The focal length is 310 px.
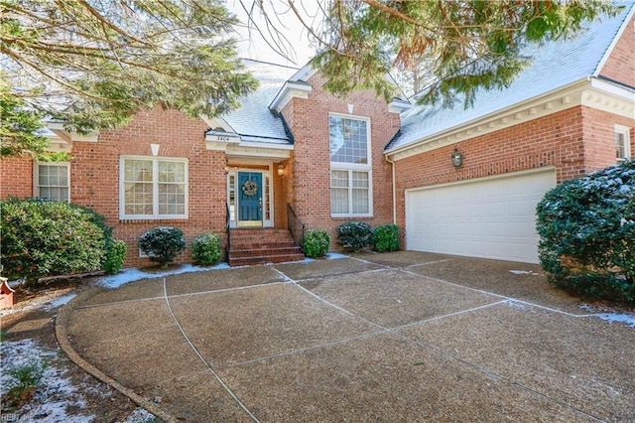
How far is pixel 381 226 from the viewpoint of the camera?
10.9 m

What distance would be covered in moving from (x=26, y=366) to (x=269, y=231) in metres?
7.33

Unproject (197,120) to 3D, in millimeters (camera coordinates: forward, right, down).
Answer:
(8992, -3486, -2647)

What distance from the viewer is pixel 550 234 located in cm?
509

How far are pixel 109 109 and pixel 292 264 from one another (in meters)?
5.38

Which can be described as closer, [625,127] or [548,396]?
[548,396]

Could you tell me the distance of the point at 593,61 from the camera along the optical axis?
6488 millimetres

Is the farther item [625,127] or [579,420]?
[625,127]

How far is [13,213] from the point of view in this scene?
560 centimetres

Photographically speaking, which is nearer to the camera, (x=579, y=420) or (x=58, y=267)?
(x=579, y=420)

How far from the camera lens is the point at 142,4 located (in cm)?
382

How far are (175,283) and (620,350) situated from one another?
22.8 feet

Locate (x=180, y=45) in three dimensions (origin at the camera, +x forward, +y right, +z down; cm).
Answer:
(443, -198, -239)

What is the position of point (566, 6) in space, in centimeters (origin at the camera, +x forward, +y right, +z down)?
(364, 294, -242)

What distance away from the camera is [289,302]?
16.6ft

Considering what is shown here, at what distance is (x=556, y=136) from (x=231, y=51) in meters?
6.76

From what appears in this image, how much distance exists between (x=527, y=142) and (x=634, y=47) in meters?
3.41

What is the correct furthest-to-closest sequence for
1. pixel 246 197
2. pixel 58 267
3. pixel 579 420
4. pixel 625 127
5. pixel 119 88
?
pixel 246 197, pixel 625 127, pixel 58 267, pixel 119 88, pixel 579 420

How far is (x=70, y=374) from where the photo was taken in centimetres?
271

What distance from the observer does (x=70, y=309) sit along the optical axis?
478 cm

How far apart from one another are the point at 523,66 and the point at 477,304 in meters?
3.54

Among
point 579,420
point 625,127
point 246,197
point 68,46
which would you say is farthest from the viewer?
point 246,197

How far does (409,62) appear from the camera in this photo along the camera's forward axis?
4.65 metres
